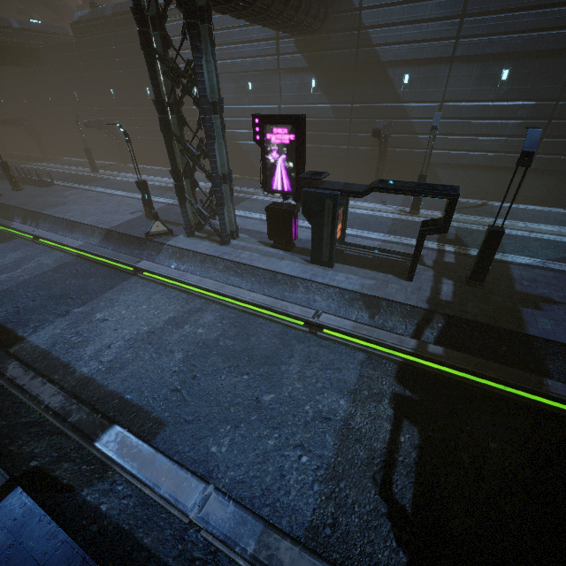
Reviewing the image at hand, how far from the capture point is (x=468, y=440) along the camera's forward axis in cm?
759

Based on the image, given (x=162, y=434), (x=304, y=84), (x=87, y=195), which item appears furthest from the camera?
(x=87, y=195)

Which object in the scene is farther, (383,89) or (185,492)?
(383,89)

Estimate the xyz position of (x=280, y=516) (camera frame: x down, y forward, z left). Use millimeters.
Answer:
(5244, 6344, 50)

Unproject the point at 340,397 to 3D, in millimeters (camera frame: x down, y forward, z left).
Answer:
(3547, 8766, -1794)

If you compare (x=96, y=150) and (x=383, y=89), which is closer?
(x=383, y=89)

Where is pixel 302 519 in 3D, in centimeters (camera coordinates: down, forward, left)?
(526, 629, -44)

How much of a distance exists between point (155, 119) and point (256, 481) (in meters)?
34.1

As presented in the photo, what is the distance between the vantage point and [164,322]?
39.1 feet

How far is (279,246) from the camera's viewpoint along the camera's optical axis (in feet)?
48.1

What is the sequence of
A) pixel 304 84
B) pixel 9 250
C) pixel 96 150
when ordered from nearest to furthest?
pixel 9 250 < pixel 304 84 < pixel 96 150

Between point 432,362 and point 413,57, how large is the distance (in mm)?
19305

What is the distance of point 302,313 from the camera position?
11.0 m

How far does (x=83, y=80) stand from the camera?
31.5 meters

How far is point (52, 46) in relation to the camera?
3106 cm

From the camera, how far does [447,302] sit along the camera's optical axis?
10.7 m

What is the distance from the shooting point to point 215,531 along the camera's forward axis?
5.59 m

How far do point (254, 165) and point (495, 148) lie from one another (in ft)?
62.4

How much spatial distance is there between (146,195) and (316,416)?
16.8 meters

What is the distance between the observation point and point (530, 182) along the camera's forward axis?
18641 mm

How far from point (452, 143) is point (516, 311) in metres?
14.3

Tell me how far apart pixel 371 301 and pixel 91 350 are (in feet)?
36.0

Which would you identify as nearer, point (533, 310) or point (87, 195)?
point (533, 310)
